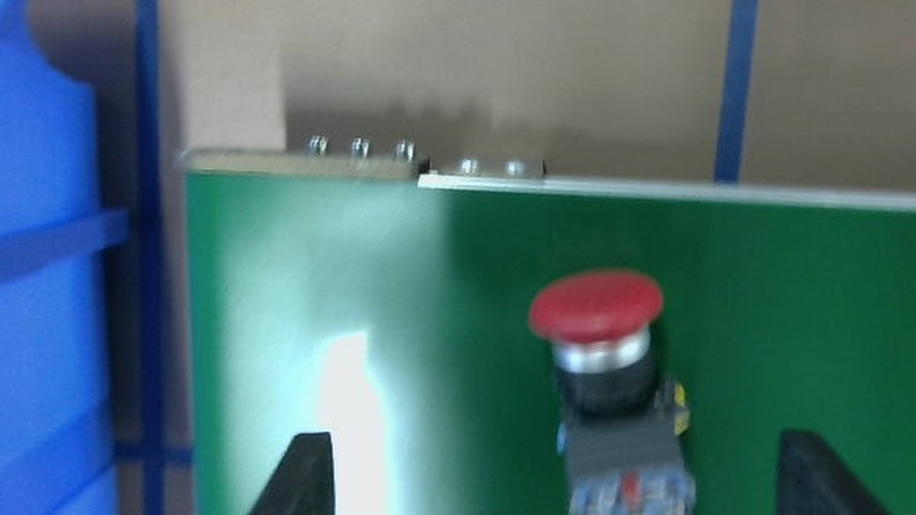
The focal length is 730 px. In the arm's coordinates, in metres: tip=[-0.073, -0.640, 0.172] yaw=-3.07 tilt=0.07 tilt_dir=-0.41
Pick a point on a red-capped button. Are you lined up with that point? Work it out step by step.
Red-capped button: pixel (593, 306)
Spot straight below the gripper: (560, 344)
Error right in the picture ~ 0.011 m
Error up in the picture ~ 0.012 m
Picture right, in the arm's axes = (cos(yaw), sin(yaw)) = (cos(-3.07), sin(-3.07)) = (-0.997, -0.072)
Picture up, in the arm's axes = (-sin(yaw), cos(yaw)) = (0.072, -0.997)
Move = error right * picture right + error up * picture up = 0.011 * (-0.997, -0.072) + 0.012 * (0.072, -0.997) = (-0.010, -0.013) m
Goal = tip + move = (-0.073, -0.640) + (-0.010, -0.013) = (-0.083, -0.653) m
Length of the move = sqrt((-0.010)**2 + (-0.013)**2) = 0.016 m
Lined up (within 0.02 m)? 0.016 < 0.02, so yes
